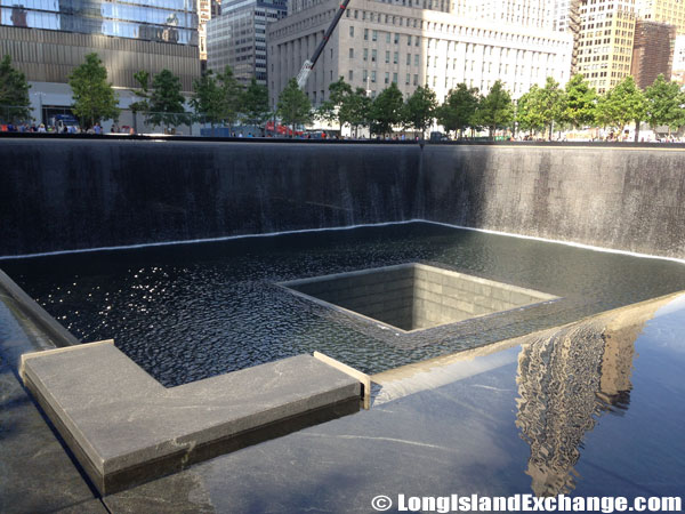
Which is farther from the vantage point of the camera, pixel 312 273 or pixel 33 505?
pixel 312 273

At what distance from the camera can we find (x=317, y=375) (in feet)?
18.7

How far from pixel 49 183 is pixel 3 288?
10.3 m

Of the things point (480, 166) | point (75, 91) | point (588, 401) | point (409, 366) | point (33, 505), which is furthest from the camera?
point (75, 91)

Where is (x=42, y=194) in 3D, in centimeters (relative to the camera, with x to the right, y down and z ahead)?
(-935, -194, 1884)

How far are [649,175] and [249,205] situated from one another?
1405 centimetres

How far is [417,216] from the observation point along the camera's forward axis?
2831 centimetres

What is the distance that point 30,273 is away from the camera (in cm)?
1562

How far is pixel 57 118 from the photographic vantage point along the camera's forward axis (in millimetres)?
38969

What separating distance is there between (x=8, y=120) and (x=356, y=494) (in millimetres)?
22363

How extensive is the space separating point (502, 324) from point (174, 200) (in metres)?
13.5

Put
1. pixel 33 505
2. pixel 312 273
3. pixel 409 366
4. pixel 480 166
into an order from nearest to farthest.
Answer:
pixel 33 505 → pixel 409 366 → pixel 312 273 → pixel 480 166

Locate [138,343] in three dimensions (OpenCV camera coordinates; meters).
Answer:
(-3.48, 1.47, 10.31)

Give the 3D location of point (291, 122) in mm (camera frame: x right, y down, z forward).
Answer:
(-3648, -9631, 43344)

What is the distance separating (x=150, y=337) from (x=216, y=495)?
23.4ft

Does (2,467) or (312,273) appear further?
(312,273)

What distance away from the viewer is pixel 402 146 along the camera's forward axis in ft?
93.2

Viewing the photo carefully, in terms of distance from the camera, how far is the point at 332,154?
25766 millimetres

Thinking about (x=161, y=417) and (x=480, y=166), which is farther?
(x=480, y=166)

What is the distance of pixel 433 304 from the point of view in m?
16.3

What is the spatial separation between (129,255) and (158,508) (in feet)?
51.3

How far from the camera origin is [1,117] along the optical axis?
21281 mm

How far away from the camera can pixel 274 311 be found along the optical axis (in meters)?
12.4
